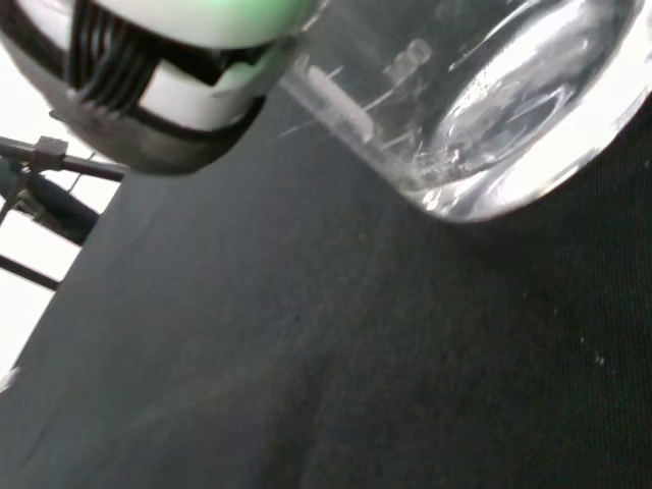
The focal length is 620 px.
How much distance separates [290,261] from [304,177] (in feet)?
0.154

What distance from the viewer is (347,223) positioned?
190mm

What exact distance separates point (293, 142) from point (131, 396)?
0.420 feet

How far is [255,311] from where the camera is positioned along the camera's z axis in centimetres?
20.8

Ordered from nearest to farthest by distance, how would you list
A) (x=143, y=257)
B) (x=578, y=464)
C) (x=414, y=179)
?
(x=578, y=464) → (x=414, y=179) → (x=143, y=257)

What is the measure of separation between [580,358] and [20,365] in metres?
0.506

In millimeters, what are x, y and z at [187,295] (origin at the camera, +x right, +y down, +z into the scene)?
(-62, 22, 274)

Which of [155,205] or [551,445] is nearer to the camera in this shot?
[551,445]

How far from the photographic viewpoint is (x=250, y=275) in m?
0.229

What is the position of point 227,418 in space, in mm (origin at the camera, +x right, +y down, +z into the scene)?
(-29, 50, 180)

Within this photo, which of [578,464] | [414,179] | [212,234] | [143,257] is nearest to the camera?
[578,464]

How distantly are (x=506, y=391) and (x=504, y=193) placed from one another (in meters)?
0.045

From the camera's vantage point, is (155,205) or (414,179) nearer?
(414,179)

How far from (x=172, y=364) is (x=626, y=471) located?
0.608ft

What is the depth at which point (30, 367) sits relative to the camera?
469 mm

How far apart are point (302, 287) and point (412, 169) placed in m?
0.050

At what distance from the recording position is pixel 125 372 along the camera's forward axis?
0.921ft

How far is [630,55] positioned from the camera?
11.8 cm

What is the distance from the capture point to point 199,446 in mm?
184

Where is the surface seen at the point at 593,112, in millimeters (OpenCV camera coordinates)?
(50, -25, 119)

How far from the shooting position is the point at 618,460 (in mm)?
85

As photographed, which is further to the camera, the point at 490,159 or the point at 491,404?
the point at 490,159

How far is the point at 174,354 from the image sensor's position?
0.804 feet
